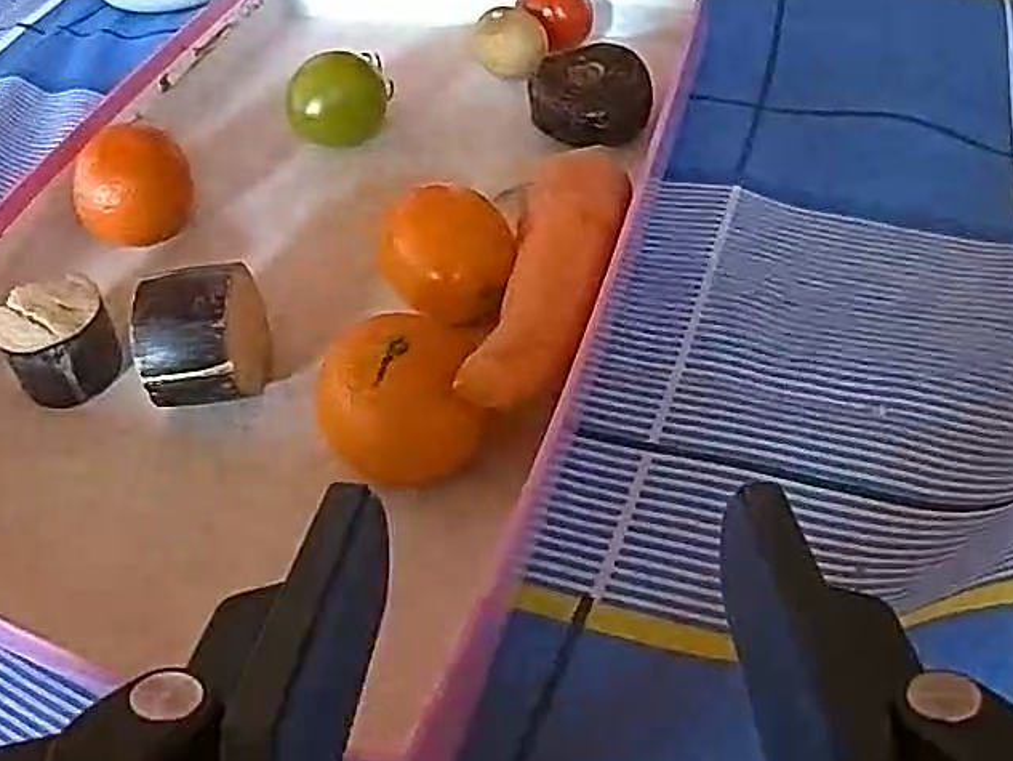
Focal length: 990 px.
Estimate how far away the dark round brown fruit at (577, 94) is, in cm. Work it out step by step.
True size ≈ 3.9 cm
Edge pixels: (528, 97), (651, 91)
Size in the image = √((651 − 528)² + (97 − 91)²) = 123 px
Distance = focal length × true size ÷ size in the image = 990 × 3.9 ÷ 123 = 31.4 cm
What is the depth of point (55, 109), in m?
0.380
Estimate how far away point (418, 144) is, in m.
0.326
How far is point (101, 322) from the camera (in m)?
0.241
